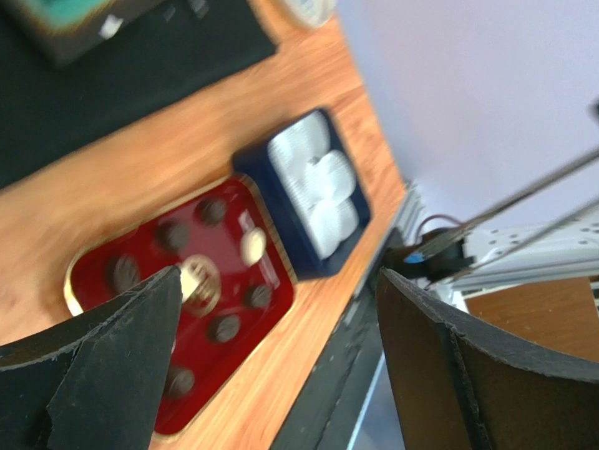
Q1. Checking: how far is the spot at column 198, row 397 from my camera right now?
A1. 0.352 m

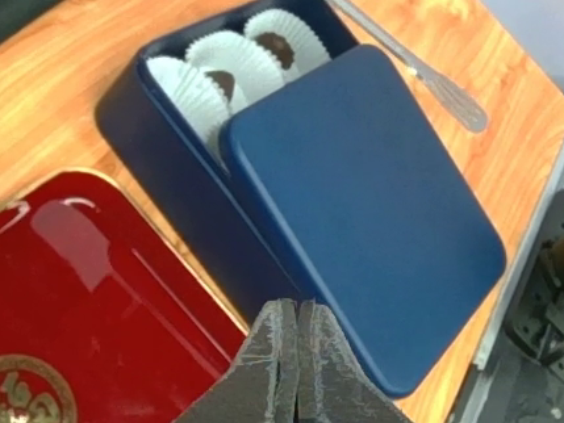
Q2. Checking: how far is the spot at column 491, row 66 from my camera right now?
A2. 0.810 m

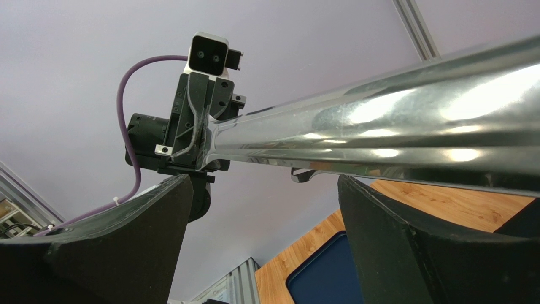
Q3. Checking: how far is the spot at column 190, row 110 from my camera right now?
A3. 0.291 m

